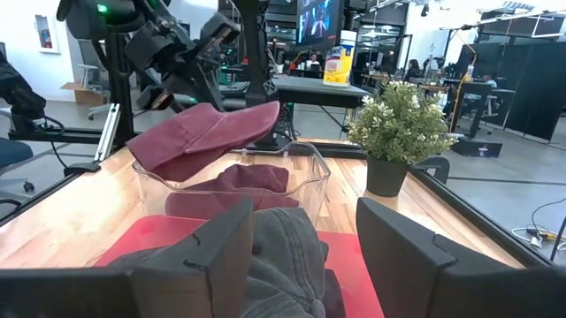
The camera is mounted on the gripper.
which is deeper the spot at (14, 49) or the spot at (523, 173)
The spot at (14, 49).
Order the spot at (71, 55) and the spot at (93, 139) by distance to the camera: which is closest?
The spot at (93, 139).
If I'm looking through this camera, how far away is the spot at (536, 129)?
4.20 m.
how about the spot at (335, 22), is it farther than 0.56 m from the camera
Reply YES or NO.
YES.
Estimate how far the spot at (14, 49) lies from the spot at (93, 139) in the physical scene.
4.92 m.
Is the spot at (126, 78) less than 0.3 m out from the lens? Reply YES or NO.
NO.
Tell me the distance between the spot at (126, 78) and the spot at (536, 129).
5.45 m.
